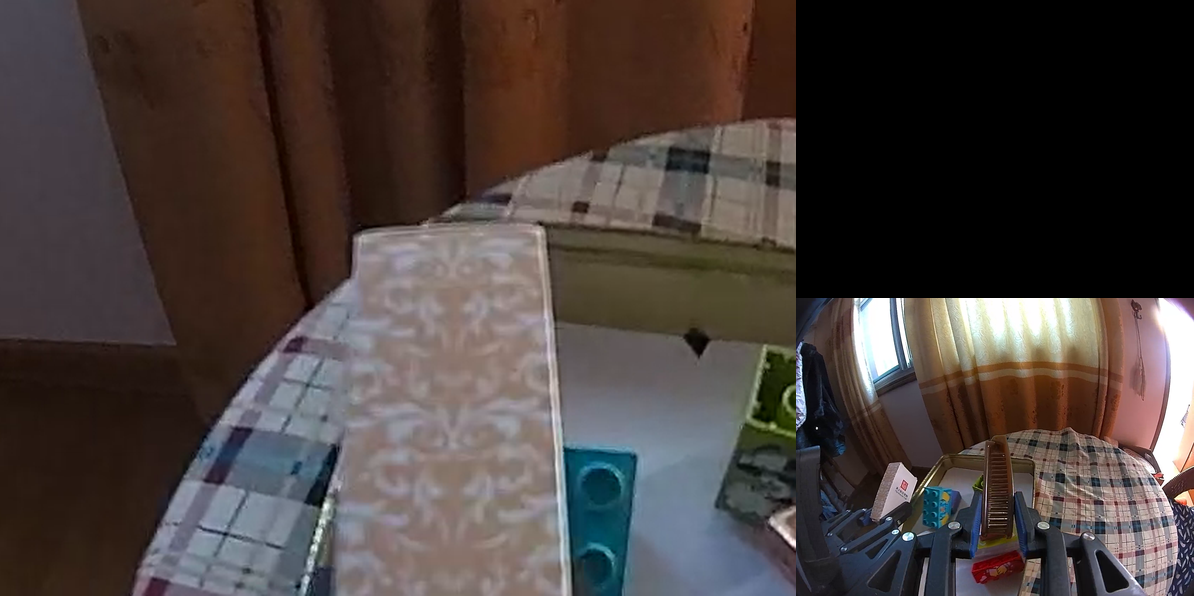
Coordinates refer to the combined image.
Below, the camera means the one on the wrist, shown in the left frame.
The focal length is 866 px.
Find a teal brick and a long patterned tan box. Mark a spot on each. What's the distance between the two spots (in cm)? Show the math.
Teal brick: at (602, 530), depth ≈ 16.4 cm
Long patterned tan box: at (454, 544), depth ≈ 8.9 cm
Difference in the image plane ≈ 3.2 cm
Depth difference = 16.4 - 8.9 = 7.5 cm
Total distance = √(difference in the image plane² + depth difference²) = √(3.2² + 7.5²) = 8.2 cm
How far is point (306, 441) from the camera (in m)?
0.267
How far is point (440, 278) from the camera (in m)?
0.108
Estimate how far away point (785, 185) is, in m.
0.366
